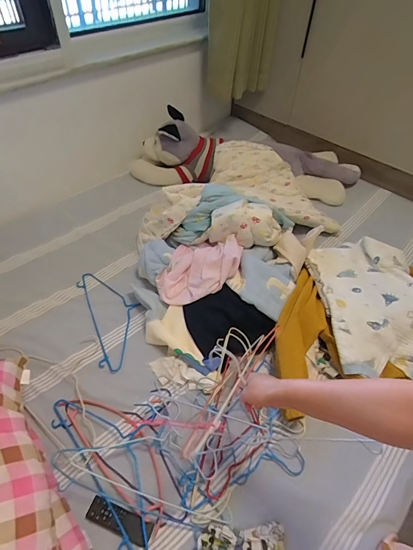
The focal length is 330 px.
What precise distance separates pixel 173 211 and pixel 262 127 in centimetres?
81.2

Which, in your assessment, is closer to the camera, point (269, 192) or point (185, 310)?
point (185, 310)

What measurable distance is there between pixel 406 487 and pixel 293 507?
9.47 inches

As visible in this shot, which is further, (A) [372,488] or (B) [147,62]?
(B) [147,62]

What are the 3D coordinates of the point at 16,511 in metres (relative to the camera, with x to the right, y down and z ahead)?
(-0.319, 0.399, 0.567)

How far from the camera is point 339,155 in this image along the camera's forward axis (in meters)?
1.437

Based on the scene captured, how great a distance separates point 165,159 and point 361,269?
0.871 metres

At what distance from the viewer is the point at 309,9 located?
4.182 feet

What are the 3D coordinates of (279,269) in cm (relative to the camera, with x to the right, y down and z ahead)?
(21.5, -1.5, 99.0)

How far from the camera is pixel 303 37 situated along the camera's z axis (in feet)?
4.345

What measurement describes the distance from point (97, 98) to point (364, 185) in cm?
111.4

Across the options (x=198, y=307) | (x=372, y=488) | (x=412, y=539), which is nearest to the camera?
(x=372, y=488)

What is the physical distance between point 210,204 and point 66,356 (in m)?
0.597

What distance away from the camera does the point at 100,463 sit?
754 mm

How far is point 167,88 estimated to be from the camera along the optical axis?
4.687ft

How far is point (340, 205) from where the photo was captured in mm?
1339

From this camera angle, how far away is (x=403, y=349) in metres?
0.906

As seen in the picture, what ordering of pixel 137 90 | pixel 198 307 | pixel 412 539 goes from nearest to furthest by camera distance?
pixel 198 307, pixel 412 539, pixel 137 90

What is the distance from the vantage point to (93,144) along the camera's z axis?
1332 millimetres

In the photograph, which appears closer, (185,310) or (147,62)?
(185,310)

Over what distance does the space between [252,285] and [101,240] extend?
581 millimetres

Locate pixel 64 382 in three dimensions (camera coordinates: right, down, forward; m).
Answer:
(-0.367, 0.276, 0.863)

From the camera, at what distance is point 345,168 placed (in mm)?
1385
